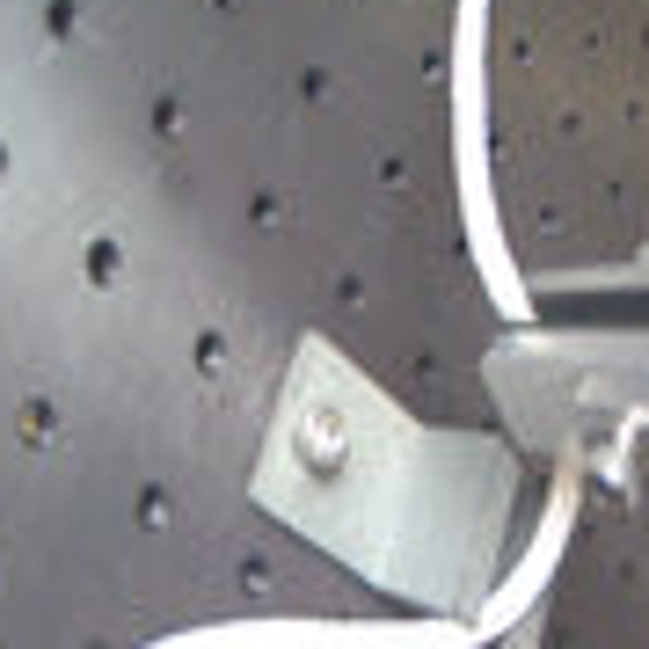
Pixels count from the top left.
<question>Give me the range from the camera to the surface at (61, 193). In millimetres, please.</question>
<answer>132</answer>
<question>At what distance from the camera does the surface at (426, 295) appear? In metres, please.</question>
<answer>0.178</answer>
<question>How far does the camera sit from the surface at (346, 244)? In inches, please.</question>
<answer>6.5</answer>
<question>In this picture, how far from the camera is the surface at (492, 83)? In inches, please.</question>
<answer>7.6</answer>
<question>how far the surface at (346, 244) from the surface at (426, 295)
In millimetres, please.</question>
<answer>24</answer>
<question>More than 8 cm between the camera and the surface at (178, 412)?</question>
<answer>yes</answer>
